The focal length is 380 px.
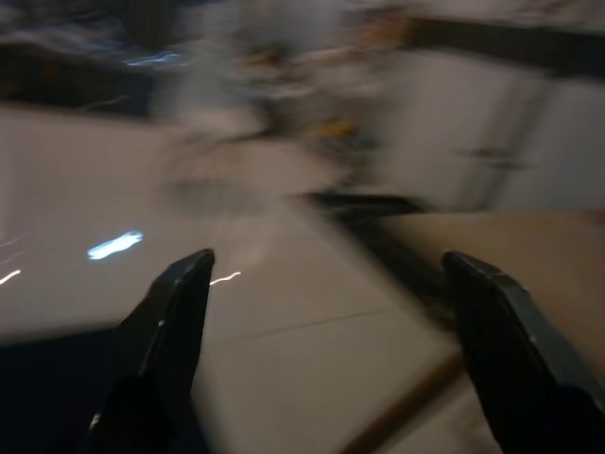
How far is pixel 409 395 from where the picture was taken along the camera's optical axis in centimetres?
55.9

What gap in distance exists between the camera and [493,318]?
8.1 cm

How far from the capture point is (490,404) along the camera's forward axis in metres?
0.080

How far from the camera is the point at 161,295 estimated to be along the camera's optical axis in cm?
8.0

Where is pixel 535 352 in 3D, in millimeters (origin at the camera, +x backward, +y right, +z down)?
(-69, 41, 22)

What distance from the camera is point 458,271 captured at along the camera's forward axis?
0.323ft

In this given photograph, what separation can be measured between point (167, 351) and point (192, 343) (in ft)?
0.040

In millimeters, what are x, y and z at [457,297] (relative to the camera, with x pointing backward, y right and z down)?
(-98, 38, 18)

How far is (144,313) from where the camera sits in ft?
0.251

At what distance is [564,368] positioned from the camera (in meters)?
0.066

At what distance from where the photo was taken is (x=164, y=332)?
0.071 metres

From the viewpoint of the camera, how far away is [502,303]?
81 millimetres

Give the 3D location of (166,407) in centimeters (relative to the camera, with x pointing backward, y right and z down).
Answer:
(-6.9, -2.6, 3.3)
